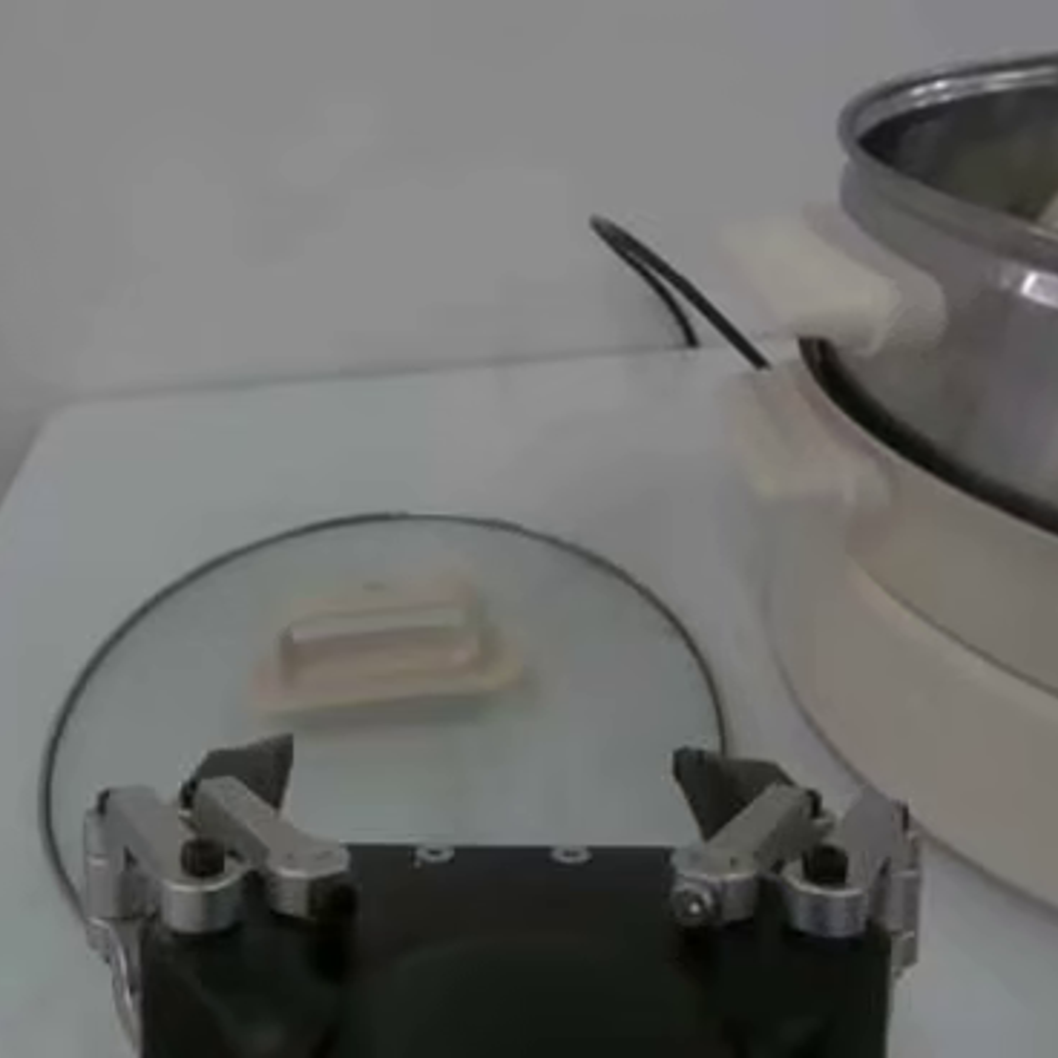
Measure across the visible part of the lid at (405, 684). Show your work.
Physical span ~ 27.7 cm
Endpoints: (69, 699), (709, 671)
Span in pixels = sqrt((709 - 69)**2 + (699 - 671)**2) = 641 px
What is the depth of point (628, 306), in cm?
63.0
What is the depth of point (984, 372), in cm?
25.2
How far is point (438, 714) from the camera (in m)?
0.390
